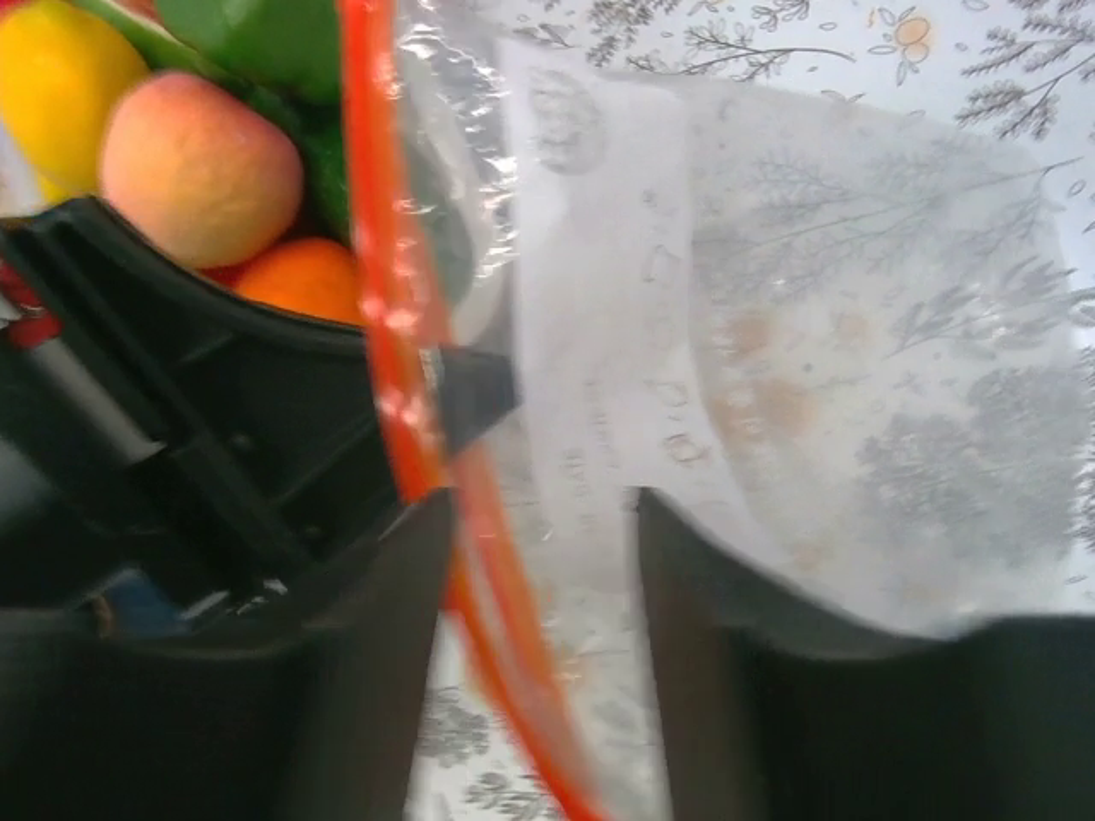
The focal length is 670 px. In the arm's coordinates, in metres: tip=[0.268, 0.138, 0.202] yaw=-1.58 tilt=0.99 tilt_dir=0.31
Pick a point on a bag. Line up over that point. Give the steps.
Bag: pixel (789, 312)
Going straight down, the gripper lands at: (717, 473)
Error right in the picture ≈ 0.034 m
Error up in the picture ≈ 0.074 m
Picture right, in the arm's axes = (cos(yaw), sin(yaw)) = (cos(-1.58), sin(-1.58)) = (-0.009, -1.000)
Picture up, in the arm's axes = (-sin(yaw), cos(yaw)) = (1.000, -0.009)
Move = error right × picture right + error up × picture up = 0.034 × (-0.009, -1.000) + 0.074 × (1.000, -0.009) = (0.074, -0.035) m
Target = tip + move = (0.268, 0.138) + (0.074, -0.035) = (0.342, 0.103) m
Distance to move = √(0.074² + (-0.035)²) = 0.082 m
Lined up to begin with (within 0.02 m)? 0.082 ≥ 0.02, so no
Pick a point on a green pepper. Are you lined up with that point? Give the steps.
Green pepper: pixel (279, 43)
Going straight down, the gripper lands at: (717, 473)
Error right in the picture ≈ -0.126 m
Error up in the picture ≈ 0.161 m
Picture right, in the arm's axes = (cos(yaw), sin(yaw)) = (cos(-1.58), sin(-1.58)) = (-0.009, -1.000)
Picture up, in the arm's axes = (-sin(yaw), cos(yaw)) = (1.000, -0.009)
Move = error right × picture right + error up × picture up = -0.126 × (-0.009, -1.000) + 0.161 × (1.000, -0.009) = (0.162, 0.125) m
Target = tip + move = (0.268, 0.138) + (0.162, 0.125) = (0.430, 0.263) m
Distance to move = √(0.162² + 0.125²) = 0.205 m
Lined up (within 0.02 m)? 0.205 ≥ 0.02, so no
